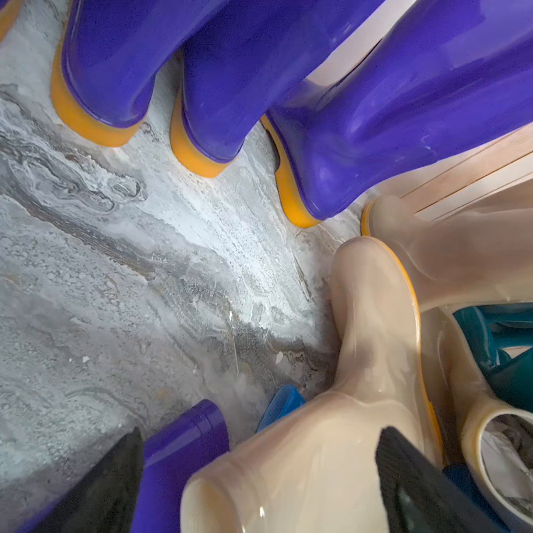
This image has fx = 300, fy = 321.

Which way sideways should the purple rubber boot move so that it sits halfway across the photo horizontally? left
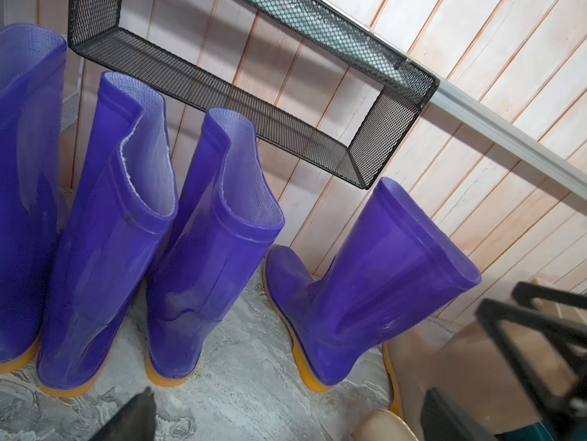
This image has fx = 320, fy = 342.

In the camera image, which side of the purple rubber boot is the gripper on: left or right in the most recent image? left
